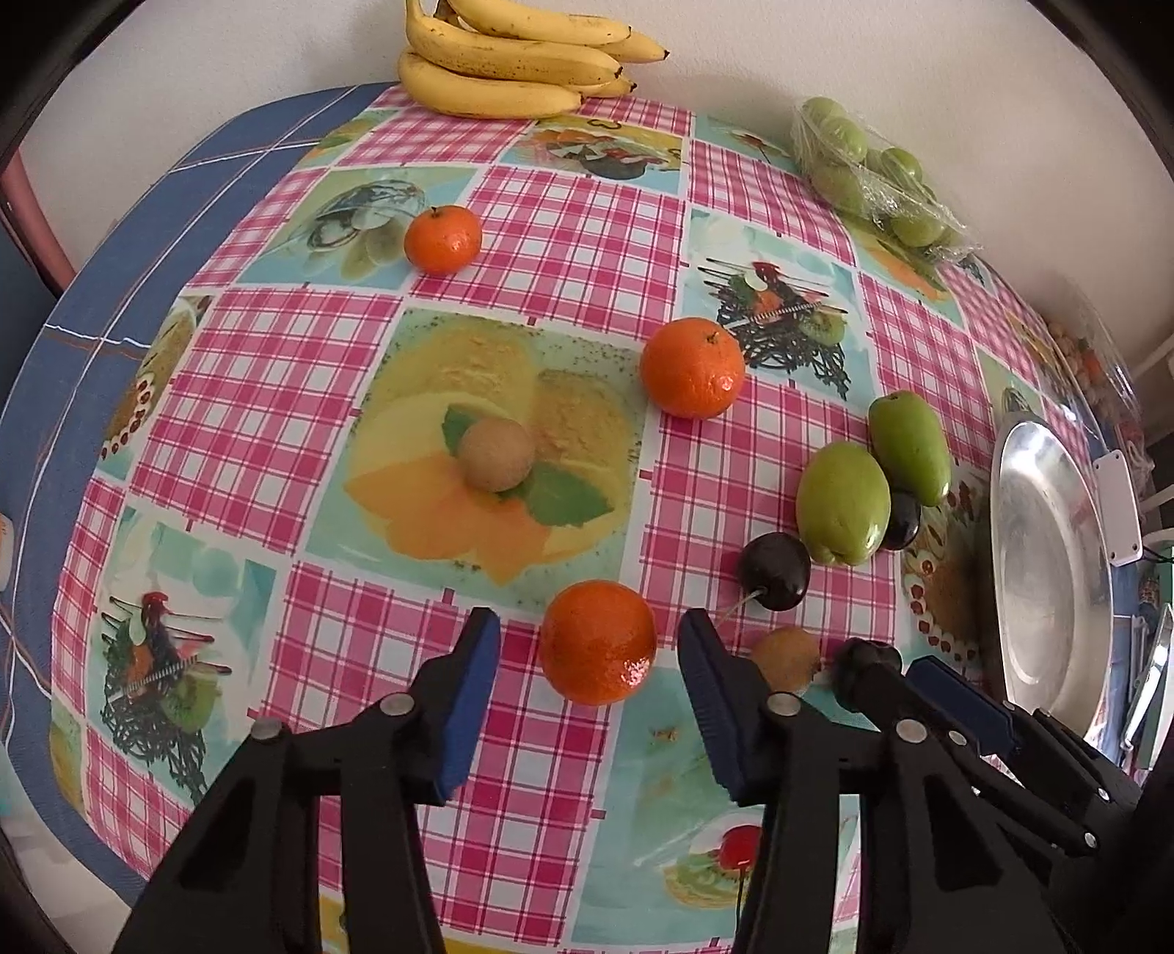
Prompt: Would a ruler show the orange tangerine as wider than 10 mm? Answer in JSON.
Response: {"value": true}

